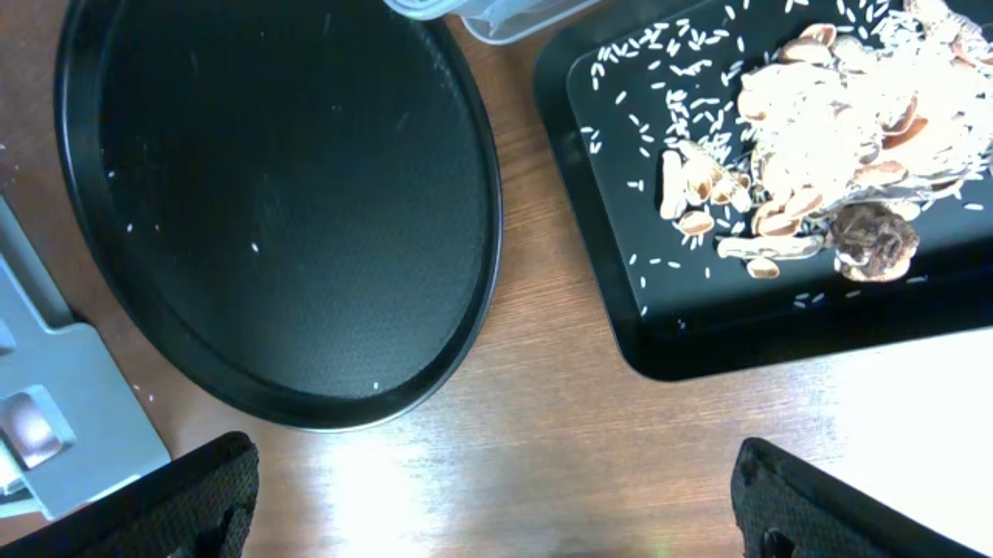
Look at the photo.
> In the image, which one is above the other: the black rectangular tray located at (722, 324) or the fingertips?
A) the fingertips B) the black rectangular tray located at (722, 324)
B) the black rectangular tray located at (722, 324)
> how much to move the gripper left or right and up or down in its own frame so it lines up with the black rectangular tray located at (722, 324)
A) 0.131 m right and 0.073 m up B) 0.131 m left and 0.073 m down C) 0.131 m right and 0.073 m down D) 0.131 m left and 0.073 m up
C) 0.131 m right and 0.073 m down
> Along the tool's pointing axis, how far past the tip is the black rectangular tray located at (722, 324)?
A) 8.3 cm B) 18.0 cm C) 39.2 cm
B) 18.0 cm
